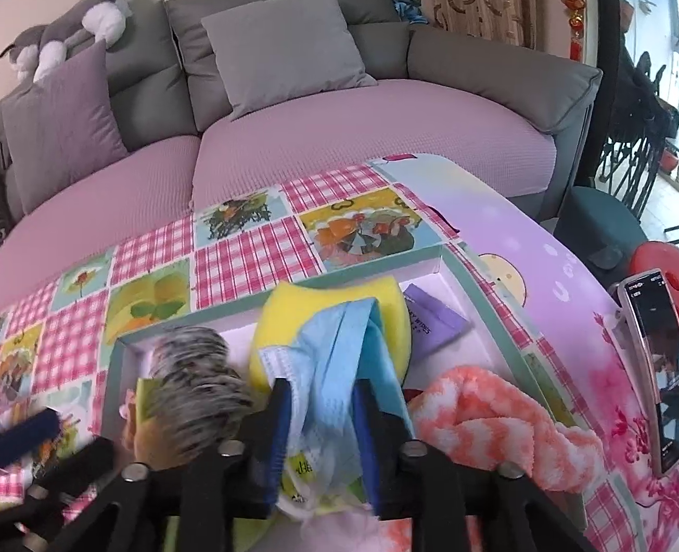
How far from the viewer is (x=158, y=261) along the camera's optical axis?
33.9 centimetres

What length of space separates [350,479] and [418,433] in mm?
39

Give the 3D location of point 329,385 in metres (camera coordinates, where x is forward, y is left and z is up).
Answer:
(0.131, 0.004, -0.047)

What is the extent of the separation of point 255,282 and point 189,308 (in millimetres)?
70

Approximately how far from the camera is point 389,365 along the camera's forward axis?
14.4 cm

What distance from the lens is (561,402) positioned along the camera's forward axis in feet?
0.568

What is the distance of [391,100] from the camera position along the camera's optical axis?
0.671 meters

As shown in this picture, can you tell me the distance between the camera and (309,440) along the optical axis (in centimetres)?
13.2

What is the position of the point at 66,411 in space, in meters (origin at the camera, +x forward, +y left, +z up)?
(0.204, 0.265, -0.126)

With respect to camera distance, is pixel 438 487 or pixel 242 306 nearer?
pixel 438 487

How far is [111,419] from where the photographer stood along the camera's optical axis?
0.594 feet

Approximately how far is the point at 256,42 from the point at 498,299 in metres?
0.869

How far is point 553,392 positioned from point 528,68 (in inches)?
32.18

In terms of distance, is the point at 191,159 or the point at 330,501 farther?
the point at 191,159

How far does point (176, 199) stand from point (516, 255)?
526 mm

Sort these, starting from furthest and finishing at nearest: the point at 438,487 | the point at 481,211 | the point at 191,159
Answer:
the point at 191,159
the point at 481,211
the point at 438,487

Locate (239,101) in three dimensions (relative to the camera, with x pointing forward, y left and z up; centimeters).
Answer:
(72.4, 25.4, 46.6)

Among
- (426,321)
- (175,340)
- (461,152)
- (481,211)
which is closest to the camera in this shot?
(175,340)

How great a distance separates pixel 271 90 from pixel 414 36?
60.7 centimetres

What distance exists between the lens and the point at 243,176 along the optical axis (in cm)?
49.5

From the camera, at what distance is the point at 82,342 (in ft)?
0.863

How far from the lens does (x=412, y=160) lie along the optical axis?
0.442m

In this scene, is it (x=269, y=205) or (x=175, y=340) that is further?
(x=269, y=205)
